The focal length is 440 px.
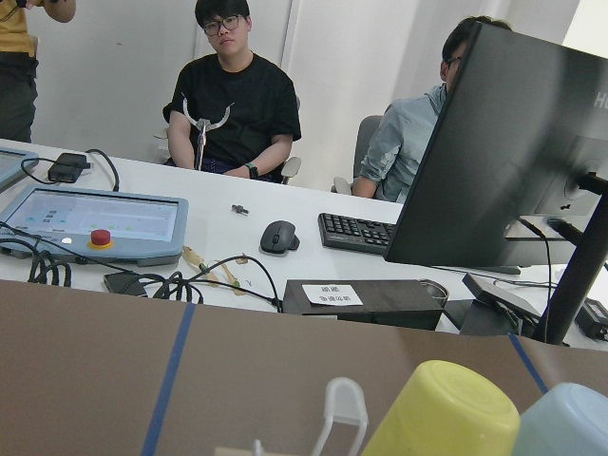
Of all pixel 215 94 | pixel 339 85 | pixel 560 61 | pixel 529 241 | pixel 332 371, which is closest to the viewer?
pixel 332 371

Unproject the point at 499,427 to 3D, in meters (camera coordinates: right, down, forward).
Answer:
(0.093, 0.097, 0.211)

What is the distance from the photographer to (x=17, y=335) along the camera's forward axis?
1.333ft

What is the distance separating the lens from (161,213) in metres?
0.831

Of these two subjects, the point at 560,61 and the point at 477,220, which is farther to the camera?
the point at 477,220

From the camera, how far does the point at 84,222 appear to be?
0.748m

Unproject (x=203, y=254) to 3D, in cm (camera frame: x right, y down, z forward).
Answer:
(-18.2, 5.0, 78.9)

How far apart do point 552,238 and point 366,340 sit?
1.254 feet

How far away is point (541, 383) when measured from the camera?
495mm

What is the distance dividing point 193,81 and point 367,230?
42.79 inches

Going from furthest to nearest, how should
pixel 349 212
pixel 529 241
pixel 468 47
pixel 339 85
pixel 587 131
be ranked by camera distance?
pixel 339 85, pixel 349 212, pixel 529 241, pixel 587 131, pixel 468 47

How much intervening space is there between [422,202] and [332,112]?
1.860 m

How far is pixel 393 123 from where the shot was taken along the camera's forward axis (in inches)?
58.10

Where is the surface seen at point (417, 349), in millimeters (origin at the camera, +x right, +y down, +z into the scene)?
(130, 142, 507)

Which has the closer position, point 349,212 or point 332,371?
point 332,371

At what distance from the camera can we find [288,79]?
1.758 metres

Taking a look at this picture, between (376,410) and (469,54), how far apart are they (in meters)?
0.383

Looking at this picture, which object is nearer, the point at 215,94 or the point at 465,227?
the point at 465,227

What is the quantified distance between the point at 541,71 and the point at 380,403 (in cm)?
41.8

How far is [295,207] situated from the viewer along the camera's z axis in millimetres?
1053

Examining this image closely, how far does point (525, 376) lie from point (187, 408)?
374mm

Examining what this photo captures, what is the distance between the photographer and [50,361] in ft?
1.277

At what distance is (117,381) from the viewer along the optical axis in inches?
15.12
